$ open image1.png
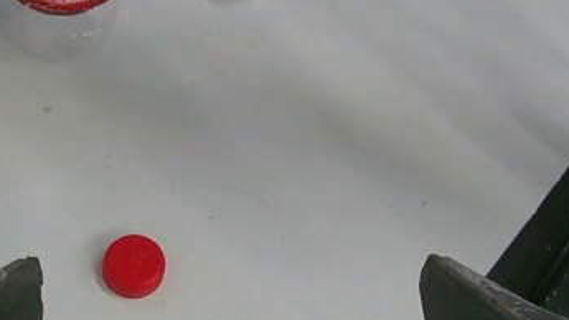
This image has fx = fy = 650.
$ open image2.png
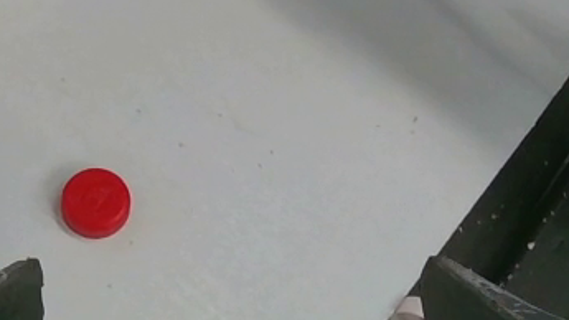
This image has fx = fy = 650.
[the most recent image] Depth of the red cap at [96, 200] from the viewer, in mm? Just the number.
296

